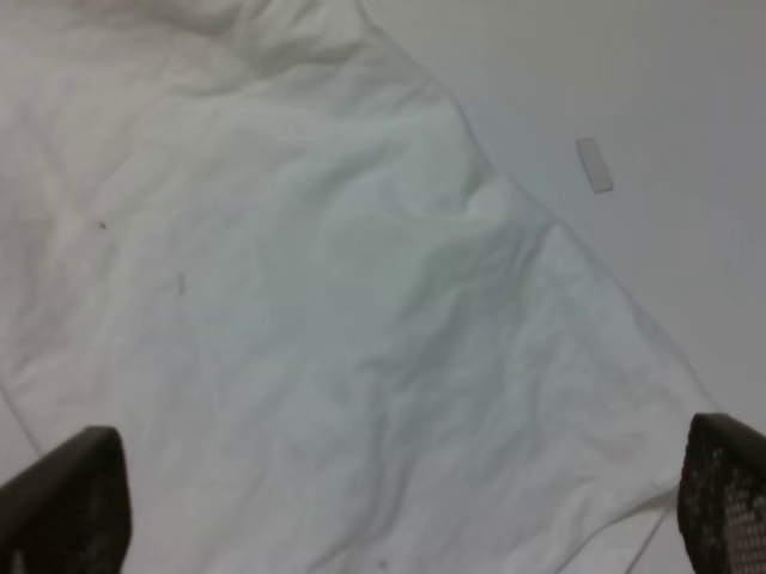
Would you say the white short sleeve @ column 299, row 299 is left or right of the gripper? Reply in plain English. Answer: To reach the white short sleeve @ column 299, row 299, the hand has to go left.
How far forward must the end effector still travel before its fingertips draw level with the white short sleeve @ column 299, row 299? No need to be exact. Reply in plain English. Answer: Along the tool axis, the white short sleeve @ column 299, row 299 sits beyond the tool tip by 0.21 m.
